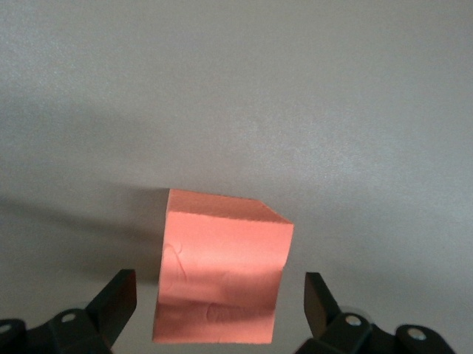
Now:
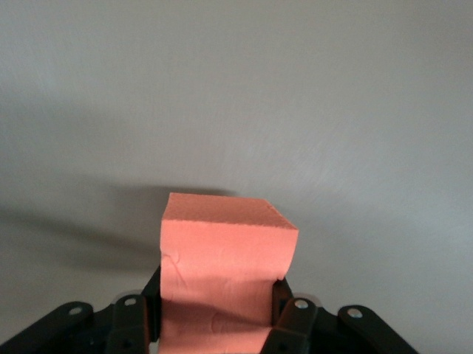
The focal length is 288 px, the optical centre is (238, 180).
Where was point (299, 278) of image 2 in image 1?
[317, 240]
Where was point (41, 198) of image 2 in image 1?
[26, 147]
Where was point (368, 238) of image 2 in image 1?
[394, 195]
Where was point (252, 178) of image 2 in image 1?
[261, 124]
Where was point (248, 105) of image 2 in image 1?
[254, 40]
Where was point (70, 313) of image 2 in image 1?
on the gripper
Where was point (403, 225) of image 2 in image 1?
[435, 180]
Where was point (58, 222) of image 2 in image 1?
[47, 175]
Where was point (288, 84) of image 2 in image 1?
[299, 15]
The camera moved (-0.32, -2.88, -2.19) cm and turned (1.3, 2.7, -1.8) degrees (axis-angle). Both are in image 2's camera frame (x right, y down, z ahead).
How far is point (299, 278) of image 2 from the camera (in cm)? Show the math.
In image 1: (317, 240)
Lens distortion: small
Without the rotation = (317, 240) rotated by (-1.3, -2.7, 1.8) degrees = (301, 248)
Shift in y = 248 − 278 = -30 px
Pixels from centre = 248 − 180 = 68 px
Depth = (focal length × move down − pixels from centre × move ahead) ÷ shift = (288 × (-2.88) − 68 × (-2.19)) ÷ (-30) = (-829.44 − (-148.92)) ÷ (-30) = -680.52 ÷ (-30) = 22.7 cm
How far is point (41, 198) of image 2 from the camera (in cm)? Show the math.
In image 1: (26, 147)
Lens distortion: small
Without the rotation = (26, 147) rotated by (-1.3, -2.7, 1.8) degrees = (6, 145)
Shift in y = 145 − 198 = -53 px
Pixels from centre = 145 − 180 = -35 px
Depth = (focal length × move down − pixels from centre × move ahead) ÷ shift = (288 × (-2.88) − (-35) × (-2.19)) ÷ (-53) = (-829.44 − 76.65) ÷ (-53) = -906.09 ÷ (-53) = 17.1 cm
